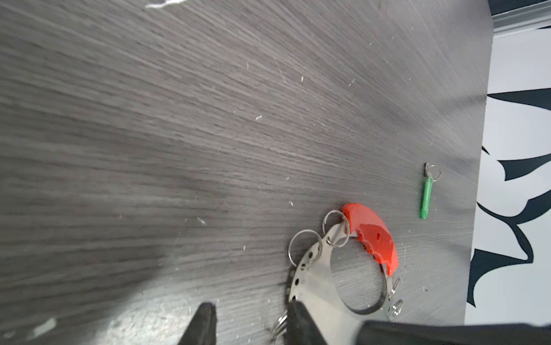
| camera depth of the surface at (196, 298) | 0.115 metres |
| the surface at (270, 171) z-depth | 0.145 metres |
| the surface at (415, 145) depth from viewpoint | 0.309 metres |
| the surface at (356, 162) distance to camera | 0.214 metres |
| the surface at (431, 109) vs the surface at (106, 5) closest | The surface at (106, 5) |
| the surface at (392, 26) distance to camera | 0.247 metres |
